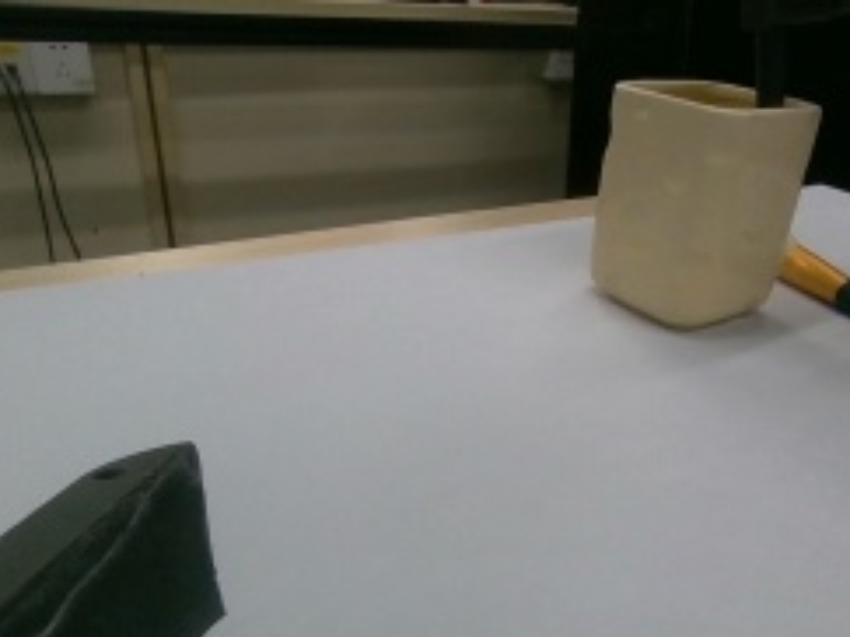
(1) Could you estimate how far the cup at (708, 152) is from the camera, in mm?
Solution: Around 342 millimetres
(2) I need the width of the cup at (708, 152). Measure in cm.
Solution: Around 9.5 centimetres
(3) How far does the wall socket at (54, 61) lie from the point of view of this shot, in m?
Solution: Around 1.212 metres
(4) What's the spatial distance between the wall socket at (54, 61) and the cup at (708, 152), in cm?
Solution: Around 127.1 centimetres
